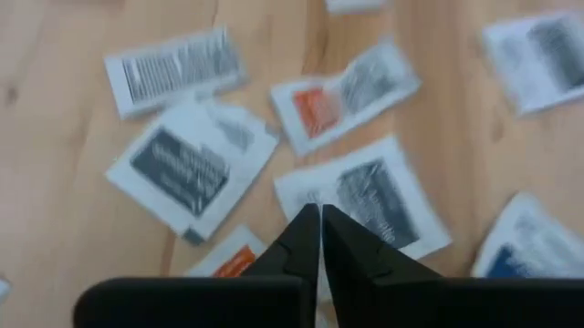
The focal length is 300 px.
1 inch of clearance, enough for the white antiseptic towelette packet near (187, 169)?
Options: No | Yes
No
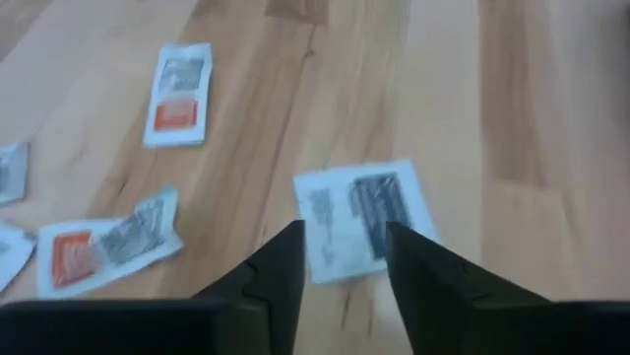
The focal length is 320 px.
0.61 inches of clearance, enough for the white packet near (178, 105)?
Options: No | Yes
No
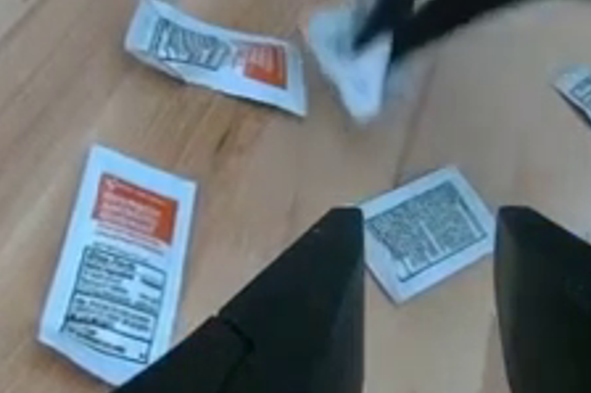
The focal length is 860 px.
2 inches of clearance, enough for the orange-printed packet near (106, 317)?
Options: Yes | No
Yes
